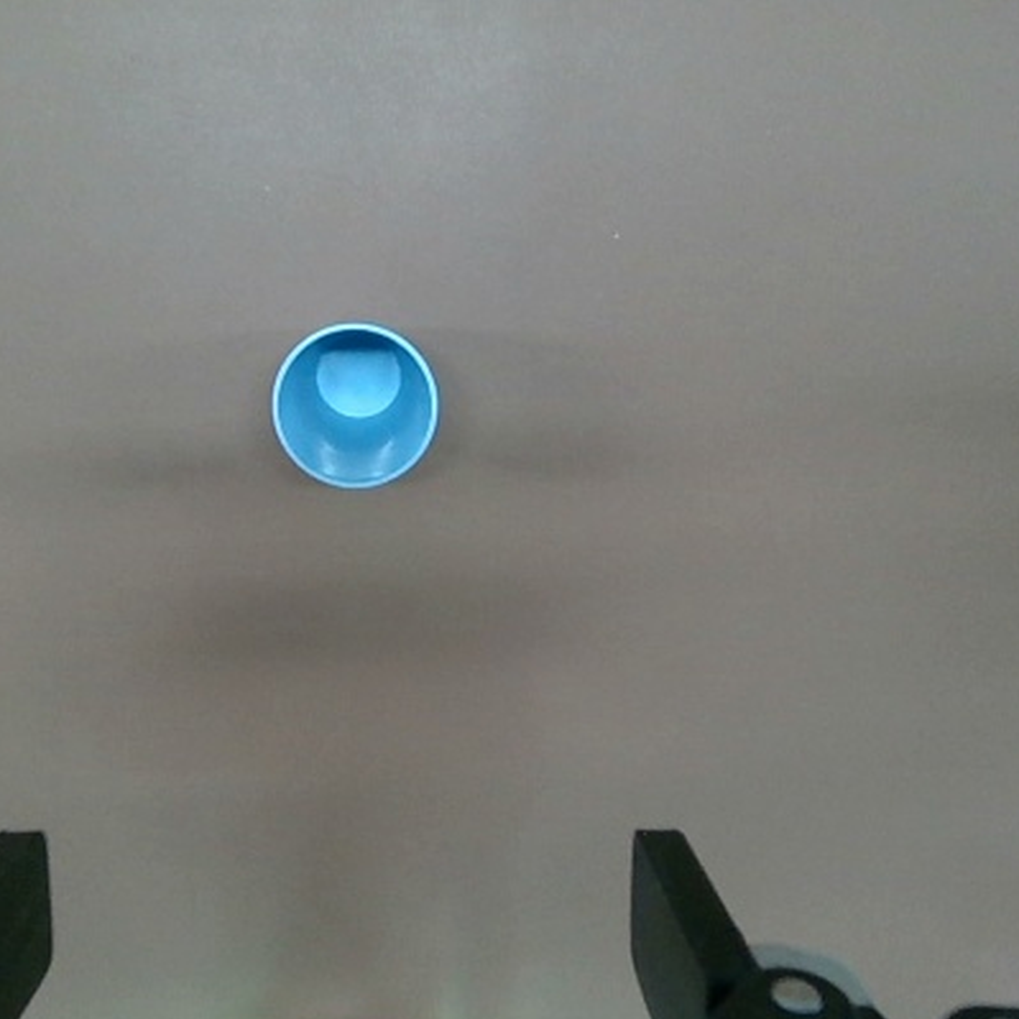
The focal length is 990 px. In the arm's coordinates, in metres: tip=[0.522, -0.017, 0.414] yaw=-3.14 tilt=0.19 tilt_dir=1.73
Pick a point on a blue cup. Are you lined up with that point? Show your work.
Blue cup: pixel (356, 392)
Going straight down, the gripper lands at: (365, 391)
Error right in the image: about -0.006 m
Error up in the image: about 0.000 m
Image right, in the arm's axes = (cos(yaw), sin(yaw)) = (cos(-3.14), sin(-3.14)) = (-1.000, -0.002)
Image up, in the arm's axes = (-sin(yaw), cos(yaw)) = (0.002, -1.000)
Move = error right * image right + error up * image up = -0.006 * (-1.000, -0.002) + 0.000 * (0.002, -1.000) = (0.006, 0.000) m
Target = tip + move = (0.522, -0.017) + (0.006, 0.000) = (0.528, -0.017) m
Distance to move = sqrt(0.006^2 + 0.000^2) = 0.006 m
Lined up (within 0.02 m)? 0.006 < 0.02, so yes
